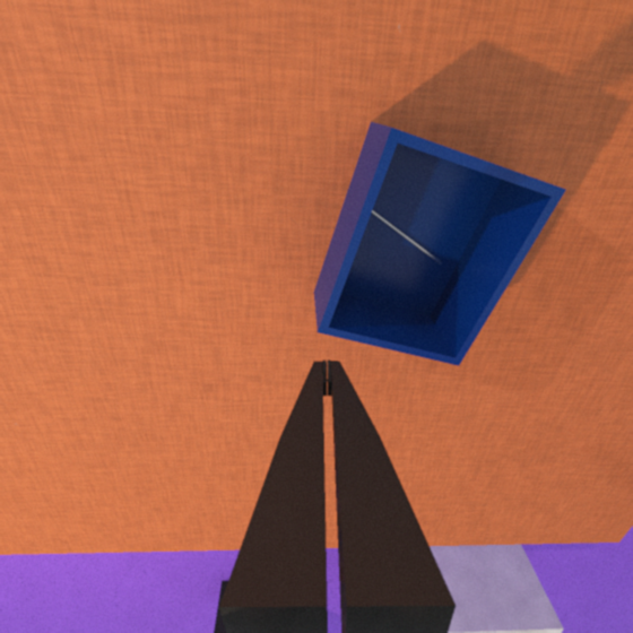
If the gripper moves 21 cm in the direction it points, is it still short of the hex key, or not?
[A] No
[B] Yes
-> [A] No
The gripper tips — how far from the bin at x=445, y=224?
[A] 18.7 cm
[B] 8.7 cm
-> [A] 18.7 cm
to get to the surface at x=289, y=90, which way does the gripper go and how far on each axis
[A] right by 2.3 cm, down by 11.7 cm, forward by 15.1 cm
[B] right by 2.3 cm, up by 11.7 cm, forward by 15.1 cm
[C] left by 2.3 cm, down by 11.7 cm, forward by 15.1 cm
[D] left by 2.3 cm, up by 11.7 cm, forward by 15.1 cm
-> [D] left by 2.3 cm, up by 11.7 cm, forward by 15.1 cm
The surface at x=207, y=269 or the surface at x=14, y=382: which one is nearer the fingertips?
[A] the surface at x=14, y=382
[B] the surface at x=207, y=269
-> [B] the surface at x=207, y=269
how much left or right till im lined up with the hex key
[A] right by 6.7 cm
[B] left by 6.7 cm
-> [A] right by 6.7 cm
